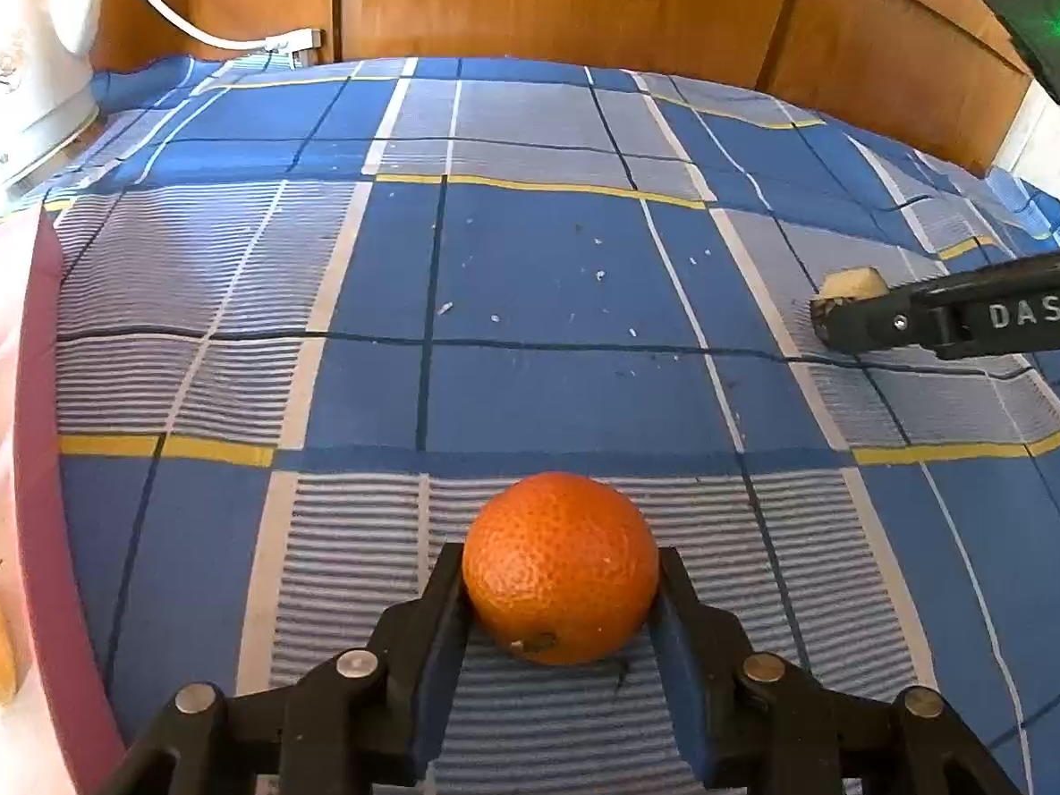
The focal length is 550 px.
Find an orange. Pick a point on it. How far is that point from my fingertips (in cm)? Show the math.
Where the fingertips would meet: at (556, 558), depth: about 13.1 cm
Orange: at (559, 553), depth: about 9.7 cm
Ahead = object depth - fingertip depth = 9.7 - 13.1 = -3.4 cm
Right of the fingertips: about 0.1 cm
Down from the fingertips: about -1.0 cm
Total distance = sqrt(ahead^2 + right^2 + down^2) = sqrt((-3.4)^2 + 0.1^2 + (-1.0)^2) = 3.5 cm
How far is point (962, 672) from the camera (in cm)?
12.1
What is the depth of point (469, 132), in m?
0.276
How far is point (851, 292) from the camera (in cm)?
18.6
